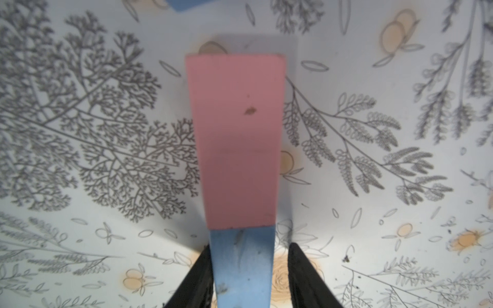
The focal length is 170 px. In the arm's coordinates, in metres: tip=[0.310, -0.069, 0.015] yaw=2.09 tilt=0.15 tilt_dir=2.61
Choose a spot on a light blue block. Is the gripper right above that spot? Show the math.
Light blue block: at (242, 248)
Where the gripper would land: (249, 250)
Gap right in the image: about -0.006 m
Gap up in the image: about 0.018 m
Image right, in the arm's axes = (cos(yaw), sin(yaw)) = (cos(2.09), sin(2.09)) = (-0.496, 0.868)
Image up, in the arm's axes = (-sin(yaw), cos(yaw)) = (-0.868, -0.496)
Move = gap right * image right + gap up * image up = -0.006 * (-0.496, 0.868) + 0.018 * (-0.868, -0.496) = (-0.013, -0.014) m
Target = tip + move = (0.310, -0.069) + (-0.013, -0.014) = (0.297, -0.083) m
Length of the move = sqrt((-0.013)^2 + (-0.014)^2) = 0.019 m
Lined up (within 0.02 m)? 0.019 < 0.02, so yes
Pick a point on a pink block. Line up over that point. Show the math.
Pink block: at (235, 84)
Where the gripper would land: (249, 250)
Gap right in the image: about -0.007 m
Gap up in the image: about 0.081 m
Image right, in the arm's axes = (cos(yaw), sin(yaw)) = (cos(2.09), sin(2.09)) = (-0.496, 0.868)
Image up, in the arm's axes = (-sin(yaw), cos(yaw)) = (-0.868, -0.496)
Move = gap right * image right + gap up * image up = -0.007 * (-0.496, 0.868) + 0.081 * (-0.868, -0.496) = (-0.067, -0.046) m
Target = tip + move = (0.310, -0.069) + (-0.067, -0.046) = (0.243, -0.115) m
Length of the move = sqrt((-0.067)^2 + (-0.046)^2) = 0.081 m
Lined up already (within 0.02 m)? 0.081 >= 0.02, so no
